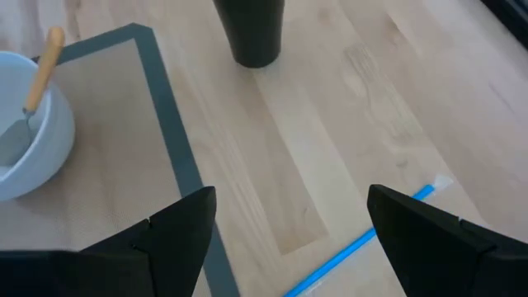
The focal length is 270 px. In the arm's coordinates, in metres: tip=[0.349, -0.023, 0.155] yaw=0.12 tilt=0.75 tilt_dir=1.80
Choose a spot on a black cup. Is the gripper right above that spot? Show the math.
Black cup: at (249, 31)
Going straight down, the gripper lands at: (292, 231)
Offset right in the picture ≈ -0.034 m
Offset up in the picture ≈ 0.178 m
Picture right, in the arm's axes = (cos(yaw), sin(yaw)) = (cos(0.12), sin(0.12)) = (0.993, 0.120)
Picture up, in the arm's axes = (-sin(yaw), cos(yaw)) = (-0.120, 0.993)
Move = offset right × picture right + offset up × picture up = -0.034 × (0.993, 0.120) + 0.178 × (-0.120, 0.993) = (-0.055, 0.173) m
Goal = tip + move = (0.349, -0.023) + (-0.055, 0.173) = (0.294, 0.150) m
Distance to move = √((-0.055)² + 0.173²) = 0.182 m
Lined up (within 0.02 m)? 0.182 ≥ 0.02, so no
